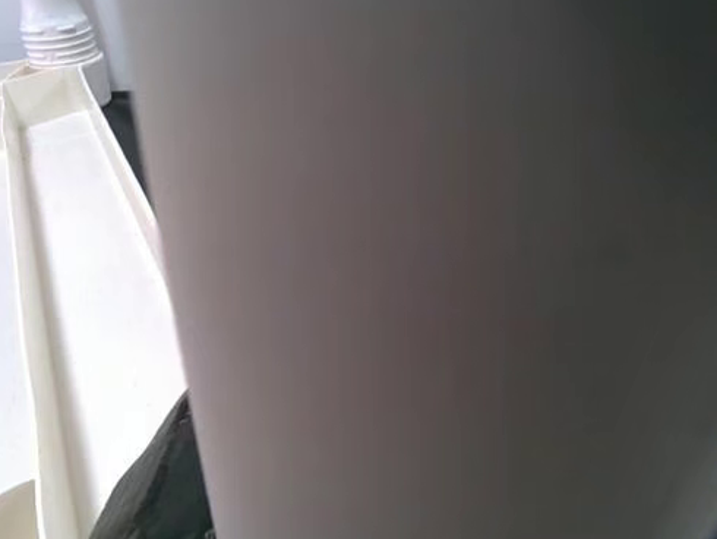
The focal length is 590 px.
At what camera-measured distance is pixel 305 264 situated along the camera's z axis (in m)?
0.050

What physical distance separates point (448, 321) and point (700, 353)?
2.2 centimetres

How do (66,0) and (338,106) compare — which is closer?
(338,106)

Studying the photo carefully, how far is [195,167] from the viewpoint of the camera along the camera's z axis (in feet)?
0.168

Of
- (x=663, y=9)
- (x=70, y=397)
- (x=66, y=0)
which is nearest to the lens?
(x=663, y=9)

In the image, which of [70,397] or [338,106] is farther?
[70,397]

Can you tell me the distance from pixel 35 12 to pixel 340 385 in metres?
0.473

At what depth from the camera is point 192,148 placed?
0.051 metres

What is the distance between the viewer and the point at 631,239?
0.046 meters

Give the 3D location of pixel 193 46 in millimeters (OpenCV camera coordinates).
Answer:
(-13, -17, 46)

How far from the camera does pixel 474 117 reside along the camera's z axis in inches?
1.71

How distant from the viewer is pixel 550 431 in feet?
0.176

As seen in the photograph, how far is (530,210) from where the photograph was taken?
45mm

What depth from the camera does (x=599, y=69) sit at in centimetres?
4.3

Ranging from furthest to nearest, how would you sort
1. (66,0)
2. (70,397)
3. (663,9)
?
1. (66,0)
2. (70,397)
3. (663,9)

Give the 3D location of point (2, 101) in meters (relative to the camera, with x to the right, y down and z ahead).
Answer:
(-0.247, -0.116, 0.402)

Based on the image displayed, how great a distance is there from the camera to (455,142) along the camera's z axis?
4.4cm

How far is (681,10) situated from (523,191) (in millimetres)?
16

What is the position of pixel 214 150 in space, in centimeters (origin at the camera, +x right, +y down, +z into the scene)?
(-1.2, -1.0, 4.9)

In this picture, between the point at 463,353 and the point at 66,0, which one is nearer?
the point at 463,353

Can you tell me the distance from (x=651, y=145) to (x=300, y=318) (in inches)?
1.21
